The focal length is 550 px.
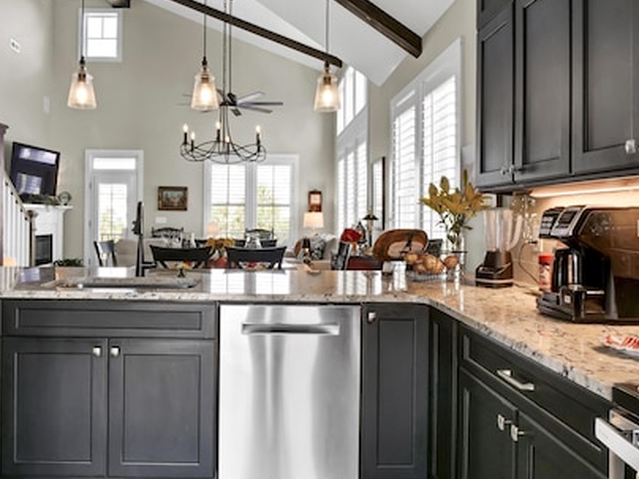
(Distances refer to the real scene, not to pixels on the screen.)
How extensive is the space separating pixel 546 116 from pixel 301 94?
28.6ft

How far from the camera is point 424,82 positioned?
4.59m

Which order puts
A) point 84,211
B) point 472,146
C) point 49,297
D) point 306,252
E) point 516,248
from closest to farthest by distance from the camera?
point 49,297, point 516,248, point 472,146, point 306,252, point 84,211

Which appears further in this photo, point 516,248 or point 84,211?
point 84,211

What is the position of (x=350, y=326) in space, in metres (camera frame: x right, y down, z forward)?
(0.13, 0.37, 2.44)

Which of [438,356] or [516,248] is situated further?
[516,248]

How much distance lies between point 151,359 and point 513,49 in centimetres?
200

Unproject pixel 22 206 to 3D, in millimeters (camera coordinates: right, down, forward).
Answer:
(-4021, -448, 7175)

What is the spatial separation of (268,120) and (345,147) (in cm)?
194

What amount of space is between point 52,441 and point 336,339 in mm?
1314

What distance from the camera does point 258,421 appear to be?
95.6 inches

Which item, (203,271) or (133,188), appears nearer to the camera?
(203,271)

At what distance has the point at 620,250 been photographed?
6.25 feet

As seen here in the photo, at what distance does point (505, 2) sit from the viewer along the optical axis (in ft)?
7.79

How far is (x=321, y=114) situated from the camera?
10.4m

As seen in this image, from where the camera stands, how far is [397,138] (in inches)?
220

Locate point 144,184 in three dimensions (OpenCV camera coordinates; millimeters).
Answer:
(-3278, -1036, 10090)

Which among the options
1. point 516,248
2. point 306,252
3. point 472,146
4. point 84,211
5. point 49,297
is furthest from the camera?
point 84,211

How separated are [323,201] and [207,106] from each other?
6.24 metres

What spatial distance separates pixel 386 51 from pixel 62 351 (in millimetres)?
4317

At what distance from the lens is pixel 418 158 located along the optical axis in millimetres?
4795

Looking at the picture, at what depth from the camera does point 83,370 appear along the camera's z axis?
7.68 ft

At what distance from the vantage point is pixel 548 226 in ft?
6.73
